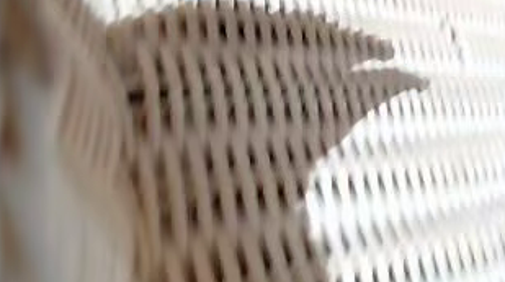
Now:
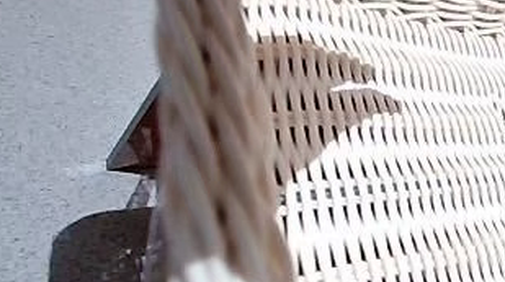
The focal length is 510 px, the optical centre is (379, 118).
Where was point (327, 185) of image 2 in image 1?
[226, 83]
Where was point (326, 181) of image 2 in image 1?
[224, 79]
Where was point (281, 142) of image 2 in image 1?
[166, 35]
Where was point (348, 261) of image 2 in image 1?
[254, 167]
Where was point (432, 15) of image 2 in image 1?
out of view
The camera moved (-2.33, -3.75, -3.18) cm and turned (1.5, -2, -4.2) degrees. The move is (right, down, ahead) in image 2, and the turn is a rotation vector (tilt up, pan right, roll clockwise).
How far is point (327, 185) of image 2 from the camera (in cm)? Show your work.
In image 1: (226, 83)
Lens distortion: small
Without the rotation = (226, 83) rotated by (-1.5, 2, 4.2) degrees = (248, 86)
Parallax in y = 86 - 185 = -99 px
Pixels from centre = 86 - 118 = -32 px
Depth = (focal length · move down - pixels from centre · move ahead) / parallax = (510 · (-3.75) - (-32) · (-3.18)) / (-99) = (-1912.5 - 101.76) / (-99) = -2014.26 / (-99) = 20.3 cm
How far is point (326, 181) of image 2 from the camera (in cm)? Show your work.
In image 1: (224, 79)
Lens distortion: small
Without the rotation = (224, 79) rotated by (-1.5, 2, 4.2) degrees = (246, 82)
Parallax in y = 82 - 181 = -99 px
Pixels from centre = 82 - 118 = -36 px
Depth = (focal length · move down - pixels from centre · move ahead) / parallax = (510 · (-3.75) - (-36) · (-3.18)) / (-99) = (-1912.5 - 114.48) / (-99) = -2026.98 / (-99) = 20.5 cm
